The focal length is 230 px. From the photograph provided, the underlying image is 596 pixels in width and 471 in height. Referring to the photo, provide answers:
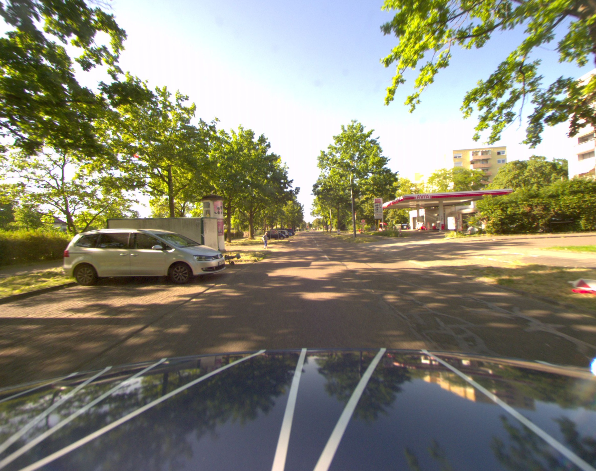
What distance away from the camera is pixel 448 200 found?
1420 inches

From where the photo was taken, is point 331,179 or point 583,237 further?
point 331,179

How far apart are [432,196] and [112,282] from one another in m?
33.6

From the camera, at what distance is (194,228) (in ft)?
33.0

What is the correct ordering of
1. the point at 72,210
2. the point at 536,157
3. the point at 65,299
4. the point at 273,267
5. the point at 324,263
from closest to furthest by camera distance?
the point at 65,299, the point at 273,267, the point at 324,263, the point at 72,210, the point at 536,157

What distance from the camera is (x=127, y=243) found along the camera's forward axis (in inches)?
288

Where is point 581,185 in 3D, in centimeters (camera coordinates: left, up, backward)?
(-2267, 397, -1795)

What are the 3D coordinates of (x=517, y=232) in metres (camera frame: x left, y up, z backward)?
(-18.01, 0.28, -18.67)

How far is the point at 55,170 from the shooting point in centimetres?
1815

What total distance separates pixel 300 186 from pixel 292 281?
109 ft

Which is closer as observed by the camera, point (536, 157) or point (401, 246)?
point (401, 246)

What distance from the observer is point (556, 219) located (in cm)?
1962

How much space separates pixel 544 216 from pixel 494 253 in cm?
1269

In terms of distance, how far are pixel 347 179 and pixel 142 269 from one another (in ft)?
99.7

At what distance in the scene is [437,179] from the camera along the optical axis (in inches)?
2656

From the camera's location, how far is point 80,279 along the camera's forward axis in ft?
23.9

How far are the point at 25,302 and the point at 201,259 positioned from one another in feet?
14.0

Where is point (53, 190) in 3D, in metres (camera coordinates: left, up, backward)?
(15.70, 2.91, -15.42)

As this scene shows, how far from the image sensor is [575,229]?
59.8 feet

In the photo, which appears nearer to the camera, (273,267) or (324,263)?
(273,267)

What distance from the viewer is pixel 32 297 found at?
6411 mm

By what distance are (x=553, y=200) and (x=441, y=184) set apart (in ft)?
158

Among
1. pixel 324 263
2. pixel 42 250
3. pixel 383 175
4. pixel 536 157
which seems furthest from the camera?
pixel 536 157
